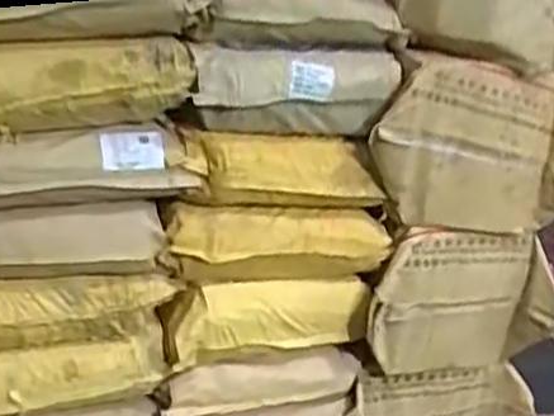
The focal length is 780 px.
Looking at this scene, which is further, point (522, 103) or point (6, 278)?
point (522, 103)

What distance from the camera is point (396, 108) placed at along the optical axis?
1322mm

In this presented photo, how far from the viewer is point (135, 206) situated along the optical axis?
136.9 cm

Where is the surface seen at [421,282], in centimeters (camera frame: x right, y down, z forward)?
(27.6, 14.2, 149.2)

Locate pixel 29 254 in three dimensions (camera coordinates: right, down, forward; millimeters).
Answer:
(-406, 76, 1283)

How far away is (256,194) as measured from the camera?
1366mm

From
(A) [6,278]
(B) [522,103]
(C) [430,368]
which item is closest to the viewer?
(A) [6,278]

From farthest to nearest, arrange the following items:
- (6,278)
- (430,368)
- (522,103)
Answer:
(430,368)
(522,103)
(6,278)

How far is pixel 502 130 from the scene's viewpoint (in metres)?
1.44

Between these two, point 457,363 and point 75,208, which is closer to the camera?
point 75,208

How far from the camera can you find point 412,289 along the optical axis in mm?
1485

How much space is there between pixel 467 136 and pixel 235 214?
1.454 feet

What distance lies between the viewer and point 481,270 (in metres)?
1.53

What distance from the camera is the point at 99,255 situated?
133.9cm

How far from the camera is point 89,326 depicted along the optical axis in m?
1.37

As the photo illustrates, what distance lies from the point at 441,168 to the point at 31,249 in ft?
2.41

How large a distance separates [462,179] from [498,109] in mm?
147

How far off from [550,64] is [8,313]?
41.01 inches

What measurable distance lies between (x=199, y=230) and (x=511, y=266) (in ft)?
2.09

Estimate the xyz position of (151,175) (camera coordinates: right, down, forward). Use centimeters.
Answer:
(-21.3, -5.5, 132.4)

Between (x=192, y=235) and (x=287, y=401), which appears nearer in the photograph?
(x=192, y=235)

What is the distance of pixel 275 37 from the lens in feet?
4.43

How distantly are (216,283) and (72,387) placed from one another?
1.021 feet
